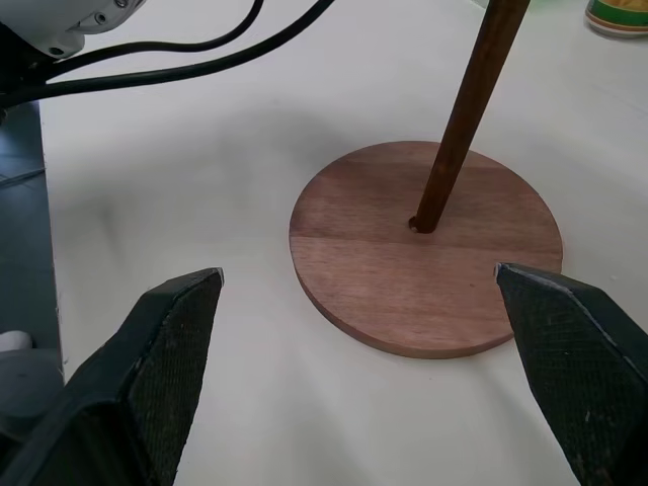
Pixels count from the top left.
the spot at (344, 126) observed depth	297 millimeters
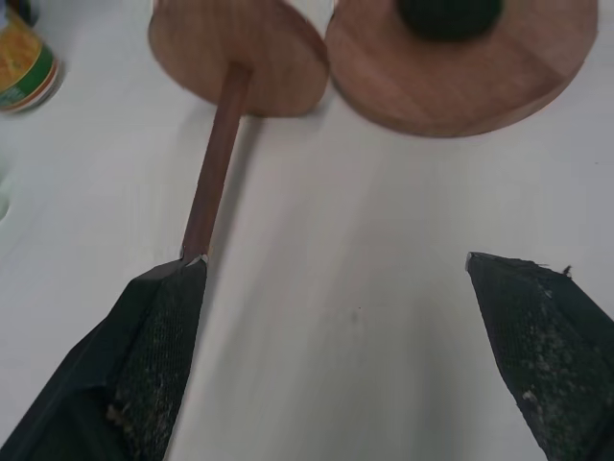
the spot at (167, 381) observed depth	74 millimeters
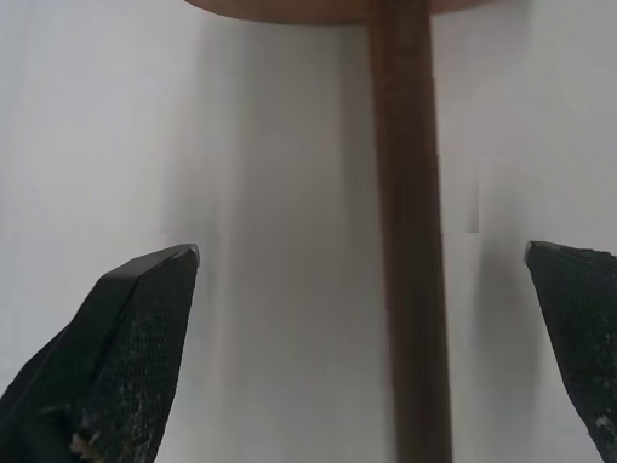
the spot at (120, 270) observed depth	80 millimeters
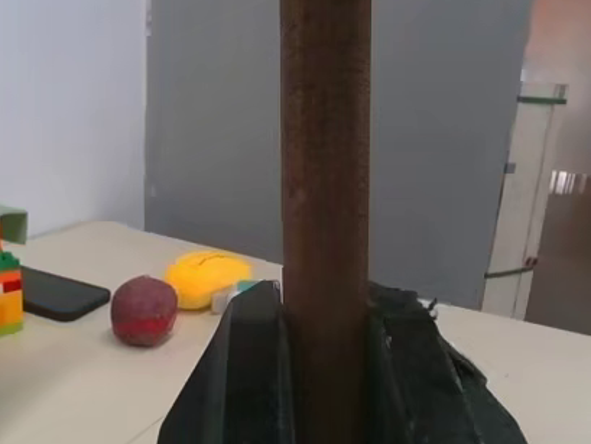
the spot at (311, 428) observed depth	79 millimeters
